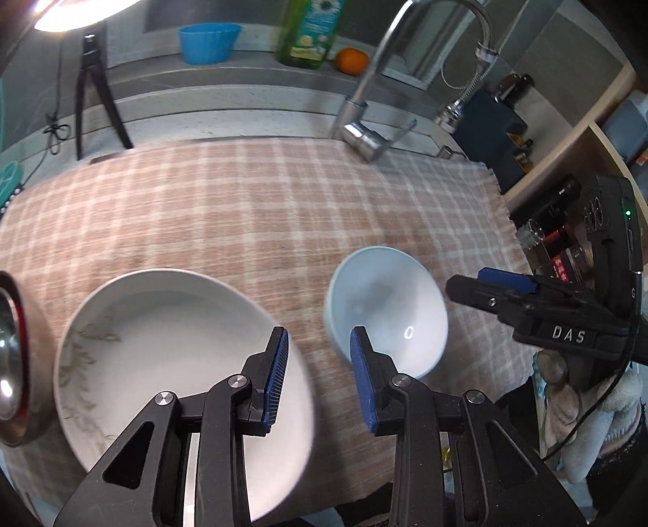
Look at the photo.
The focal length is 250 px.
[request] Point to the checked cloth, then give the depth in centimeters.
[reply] (242, 219), 23.7 cm
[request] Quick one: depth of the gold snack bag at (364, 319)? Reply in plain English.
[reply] I don't see any gold snack bag in this image.
